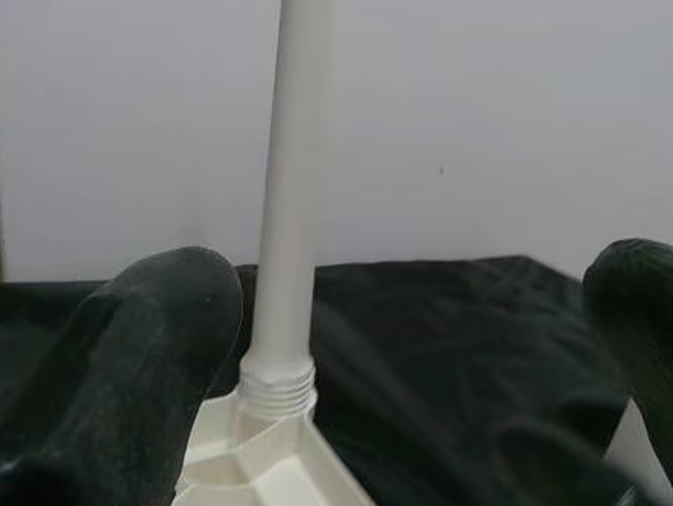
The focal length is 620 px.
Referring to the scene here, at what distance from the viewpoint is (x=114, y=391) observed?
0.063m

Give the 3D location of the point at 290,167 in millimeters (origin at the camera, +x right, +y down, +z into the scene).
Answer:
(-24, -47, 339)

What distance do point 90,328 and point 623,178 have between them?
909mm

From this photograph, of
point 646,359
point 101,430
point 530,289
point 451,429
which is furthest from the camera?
point 530,289

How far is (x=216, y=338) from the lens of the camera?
8.8 centimetres

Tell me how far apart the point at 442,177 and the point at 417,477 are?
0.437 m

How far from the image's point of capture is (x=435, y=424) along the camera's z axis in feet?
1.488

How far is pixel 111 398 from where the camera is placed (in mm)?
63

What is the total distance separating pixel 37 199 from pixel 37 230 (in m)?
0.028

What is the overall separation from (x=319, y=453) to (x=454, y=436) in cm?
11.5

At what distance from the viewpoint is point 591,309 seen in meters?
0.101

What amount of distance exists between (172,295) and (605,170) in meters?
0.870

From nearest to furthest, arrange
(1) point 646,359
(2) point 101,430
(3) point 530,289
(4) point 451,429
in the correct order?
1. (2) point 101,430
2. (1) point 646,359
3. (4) point 451,429
4. (3) point 530,289

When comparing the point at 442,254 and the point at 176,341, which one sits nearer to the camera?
the point at 176,341

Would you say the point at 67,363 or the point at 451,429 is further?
the point at 451,429

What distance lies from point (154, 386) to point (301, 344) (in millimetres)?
318

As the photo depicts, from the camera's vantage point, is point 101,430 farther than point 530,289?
No

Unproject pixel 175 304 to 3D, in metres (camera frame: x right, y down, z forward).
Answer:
(-0.020, 0.006, 0.078)

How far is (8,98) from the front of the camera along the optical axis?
1.744 feet

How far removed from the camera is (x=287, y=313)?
1.224 feet

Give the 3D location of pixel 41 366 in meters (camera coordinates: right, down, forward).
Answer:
(-0.030, 0.012, 0.064)

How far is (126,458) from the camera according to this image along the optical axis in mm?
64

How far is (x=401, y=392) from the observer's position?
488mm
